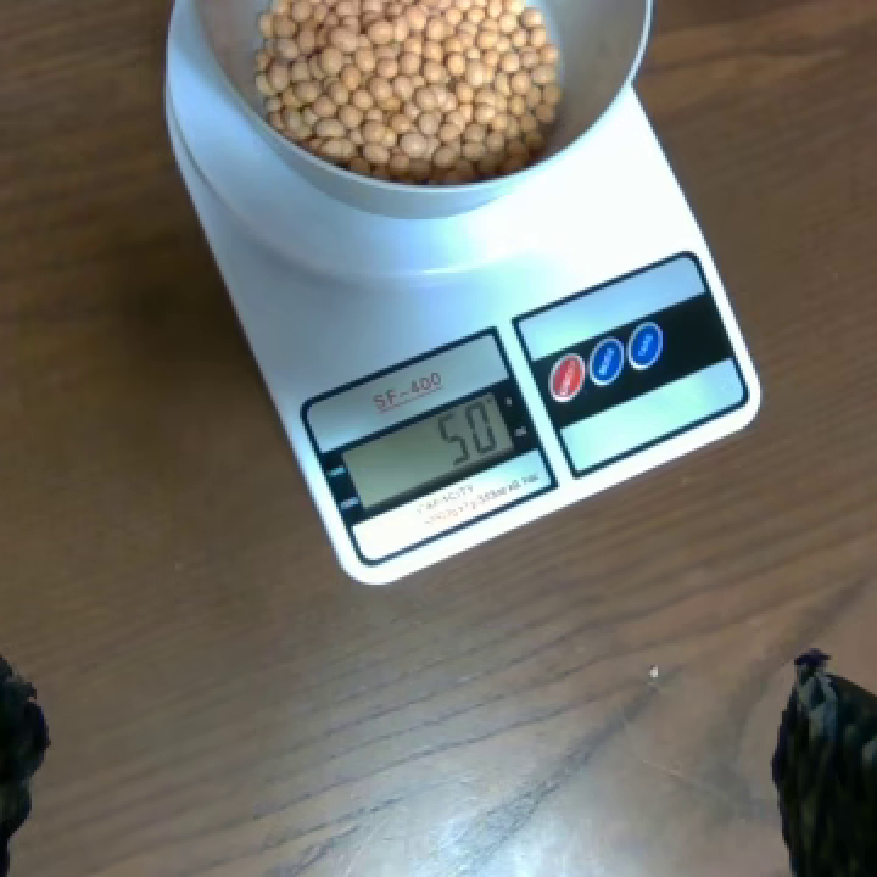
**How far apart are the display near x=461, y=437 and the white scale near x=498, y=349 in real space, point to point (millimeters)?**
30

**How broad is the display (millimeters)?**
18

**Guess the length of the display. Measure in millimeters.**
50

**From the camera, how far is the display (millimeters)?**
251

